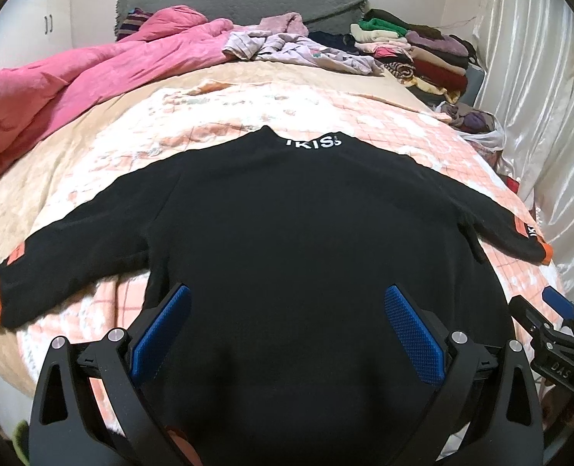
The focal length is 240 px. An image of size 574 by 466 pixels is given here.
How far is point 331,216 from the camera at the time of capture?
255 millimetres

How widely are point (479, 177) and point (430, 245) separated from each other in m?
0.345

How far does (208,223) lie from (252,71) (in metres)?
0.688

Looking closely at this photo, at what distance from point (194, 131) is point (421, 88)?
167.1cm

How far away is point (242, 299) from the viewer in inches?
7.35

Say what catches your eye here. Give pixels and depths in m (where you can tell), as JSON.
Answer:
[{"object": "pink quilt", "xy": [56, 92]}, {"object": "bed", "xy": [106, 177], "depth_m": 0.262}, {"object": "black sweater", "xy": [306, 227], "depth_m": 0.241}]

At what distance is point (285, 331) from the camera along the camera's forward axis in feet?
0.576

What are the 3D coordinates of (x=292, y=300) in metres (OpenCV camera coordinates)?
(0.005, 0.056, 0.193)

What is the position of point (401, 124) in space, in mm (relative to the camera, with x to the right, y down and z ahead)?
(289, -270, 500)

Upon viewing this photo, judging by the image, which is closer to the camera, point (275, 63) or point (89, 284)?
point (89, 284)

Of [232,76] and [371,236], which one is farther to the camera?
[232,76]

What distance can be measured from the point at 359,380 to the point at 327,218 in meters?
0.166

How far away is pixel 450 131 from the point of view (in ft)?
1.818

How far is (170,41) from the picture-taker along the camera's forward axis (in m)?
0.622

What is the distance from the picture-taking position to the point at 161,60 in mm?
586

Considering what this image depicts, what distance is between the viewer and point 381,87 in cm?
73.2

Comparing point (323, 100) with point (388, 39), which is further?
point (388, 39)

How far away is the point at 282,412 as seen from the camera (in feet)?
0.452
